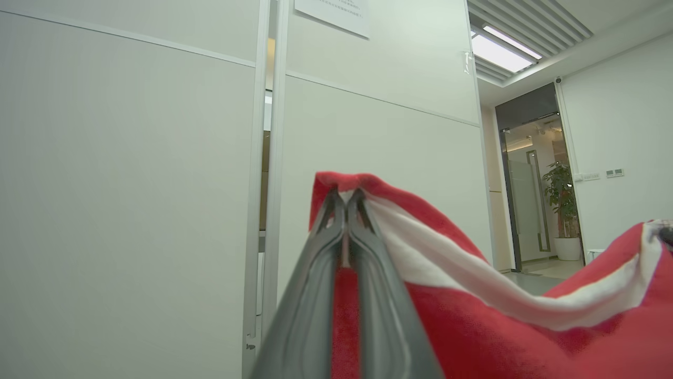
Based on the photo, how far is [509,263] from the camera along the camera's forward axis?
3691 mm

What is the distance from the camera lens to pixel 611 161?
276.1 cm

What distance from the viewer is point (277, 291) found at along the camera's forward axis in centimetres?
68.4

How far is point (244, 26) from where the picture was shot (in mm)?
770

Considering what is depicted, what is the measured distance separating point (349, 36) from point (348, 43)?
3.0 cm

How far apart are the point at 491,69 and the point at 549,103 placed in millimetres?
975

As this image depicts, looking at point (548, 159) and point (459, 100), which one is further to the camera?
point (548, 159)

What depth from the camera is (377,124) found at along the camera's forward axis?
0.933 metres

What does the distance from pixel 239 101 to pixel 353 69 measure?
1.382 feet

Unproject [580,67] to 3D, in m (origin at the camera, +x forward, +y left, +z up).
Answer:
(2.999, -2.988, 1.391)

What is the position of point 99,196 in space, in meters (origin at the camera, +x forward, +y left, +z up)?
(0.551, 0.527, -0.035)

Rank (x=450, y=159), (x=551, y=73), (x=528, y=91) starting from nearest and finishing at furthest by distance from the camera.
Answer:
(x=450, y=159) < (x=551, y=73) < (x=528, y=91)

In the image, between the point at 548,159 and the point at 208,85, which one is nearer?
the point at 208,85

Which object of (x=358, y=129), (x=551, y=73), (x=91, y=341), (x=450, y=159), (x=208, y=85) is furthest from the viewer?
(x=551, y=73)

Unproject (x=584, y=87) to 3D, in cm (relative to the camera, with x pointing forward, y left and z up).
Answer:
(301.7, -305.1, 115.1)

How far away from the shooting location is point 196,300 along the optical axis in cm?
60.5

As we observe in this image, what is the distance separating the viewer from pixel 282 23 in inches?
31.84

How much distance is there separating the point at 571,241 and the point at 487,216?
148.26 inches

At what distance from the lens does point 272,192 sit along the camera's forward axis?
0.725 meters

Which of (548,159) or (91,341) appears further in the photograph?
(548,159)

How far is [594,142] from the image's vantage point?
291.9cm

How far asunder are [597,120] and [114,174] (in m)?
4.326

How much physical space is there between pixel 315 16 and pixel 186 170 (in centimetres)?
65.9
